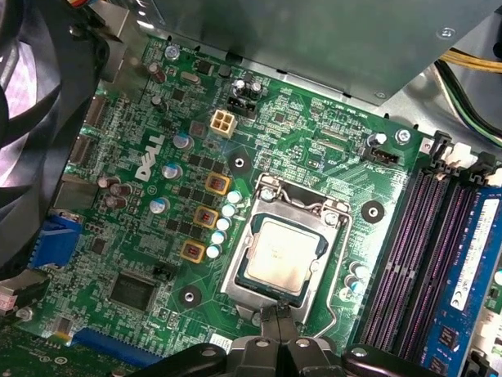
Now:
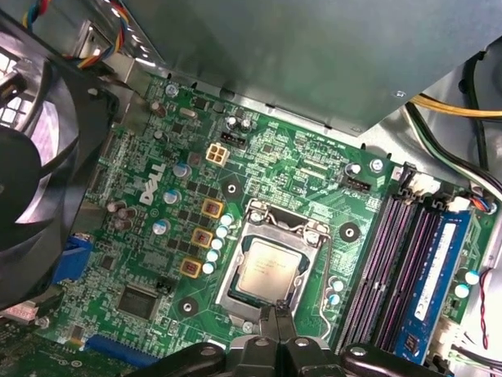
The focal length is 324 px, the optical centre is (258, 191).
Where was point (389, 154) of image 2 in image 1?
[416, 125]
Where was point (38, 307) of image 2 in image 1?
[16, 296]
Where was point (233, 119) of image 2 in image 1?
[241, 83]
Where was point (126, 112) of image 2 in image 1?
[119, 70]
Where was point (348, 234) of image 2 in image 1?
[371, 214]
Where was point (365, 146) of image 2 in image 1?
[389, 117]
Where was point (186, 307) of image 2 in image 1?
[187, 297]
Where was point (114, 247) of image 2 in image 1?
[106, 229]
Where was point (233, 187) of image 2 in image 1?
[241, 161]
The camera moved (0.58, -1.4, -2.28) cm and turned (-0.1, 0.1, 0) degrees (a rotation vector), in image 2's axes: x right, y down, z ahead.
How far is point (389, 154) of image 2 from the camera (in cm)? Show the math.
Same point in image 1: (416, 125)
Lens distortion: small
Corrected for the turn = (416, 125) rotated by (0.1, -0.1, 0) degrees = (415, 124)
Parallax in y = 124 - 154 = -30 px
Pixels from centre = 124 - 191 = -67 px
Depth = (focal length × move down - pixels from centre × move ahead) / parallax = (324 × (-1.4) - (-67) × (-2.28)) / (-30) = (-453.6 - 152.76) / (-30) = -606.36 / (-30) = 20.2 cm
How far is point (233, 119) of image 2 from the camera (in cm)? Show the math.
Same point in image 1: (241, 83)
Lens distortion: small
Corrected for the turn = (241, 83) rotated by (0.1, -0.1, 0) degrees = (240, 82)
Parallax in y = 82 - 119 = -37 px
Pixels from centre = 82 - 191 = -109 px
Depth = (focal length × move down - pixels from centre × move ahead) / parallax = (324 × (-1.4) - (-109) × (-2.28)) / (-37) = (-453.6 - 248.52) / (-37) = -702.12 / (-37) = 19.0 cm
